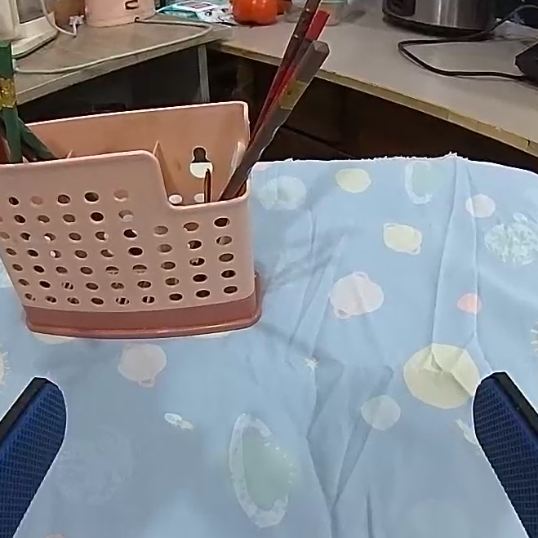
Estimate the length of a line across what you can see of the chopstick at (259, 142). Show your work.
Real size: about 11.3 cm
Opposite edges: (225, 199), (321, 43)
Size in the image = sqrt((321 - 225)^2 + (199 - 43)^2) = 183 px
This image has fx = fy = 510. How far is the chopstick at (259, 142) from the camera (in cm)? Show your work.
Distance from the camera = focal length * real size / size in the image = 510 * 11.3 / 183 = 31.5 cm
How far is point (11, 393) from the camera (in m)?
0.314
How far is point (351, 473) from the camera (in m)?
0.264
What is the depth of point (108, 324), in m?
0.354
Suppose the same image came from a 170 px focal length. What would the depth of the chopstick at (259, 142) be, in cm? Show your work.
Distance from the camera = focal length * real size / size in the image = 170 * 11.3 / 183 = 10.5 cm
